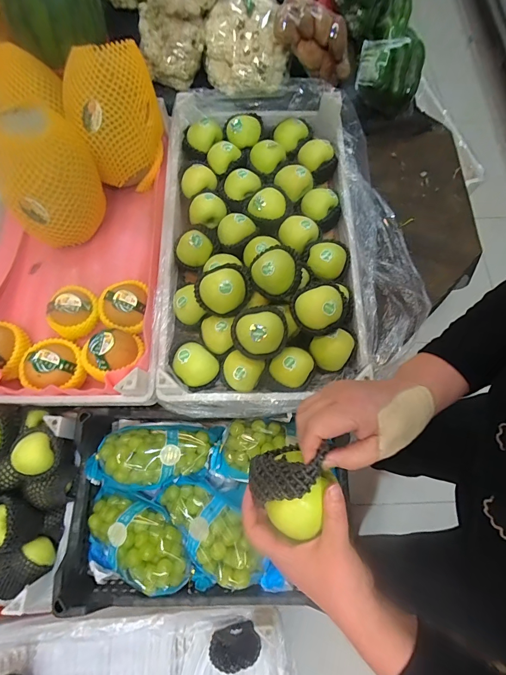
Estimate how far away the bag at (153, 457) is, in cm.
69.2
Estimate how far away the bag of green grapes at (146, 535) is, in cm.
64.8
